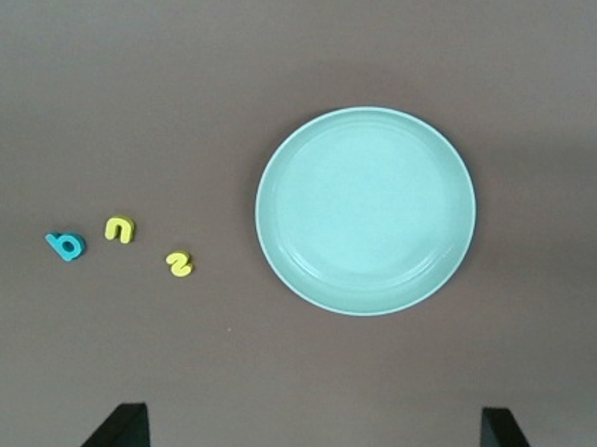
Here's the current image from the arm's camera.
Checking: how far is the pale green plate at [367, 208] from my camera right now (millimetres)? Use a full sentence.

The pale green plate at [367, 208] is at a depth of 524 mm.

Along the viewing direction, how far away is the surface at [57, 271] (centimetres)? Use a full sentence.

The depth of the surface at [57, 271] is 58.0 cm.

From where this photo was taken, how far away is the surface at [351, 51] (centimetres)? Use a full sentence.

The distance between the lens and the surface at [351, 51] is 48.1 cm.

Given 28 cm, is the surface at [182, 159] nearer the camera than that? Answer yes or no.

No.

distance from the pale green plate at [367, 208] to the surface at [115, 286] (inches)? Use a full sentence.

The pale green plate at [367, 208] and the surface at [115, 286] are 10.3 in apart.

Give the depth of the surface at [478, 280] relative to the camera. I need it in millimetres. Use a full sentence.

The range from the camera to the surface at [478, 280] is 540 mm.

